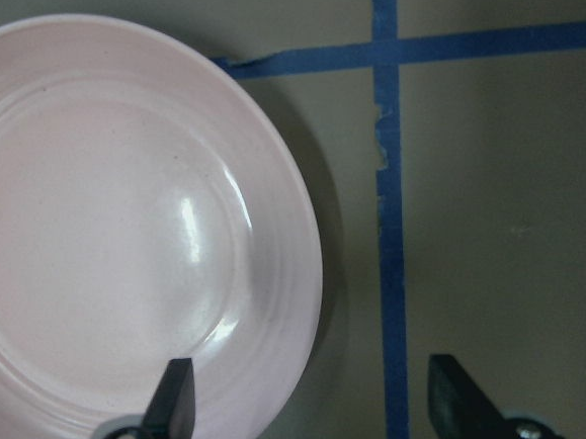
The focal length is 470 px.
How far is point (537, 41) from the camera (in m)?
0.18
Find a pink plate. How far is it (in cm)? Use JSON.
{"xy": [134, 230], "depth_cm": 21.0}
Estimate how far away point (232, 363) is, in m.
0.21
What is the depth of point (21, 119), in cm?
20.8
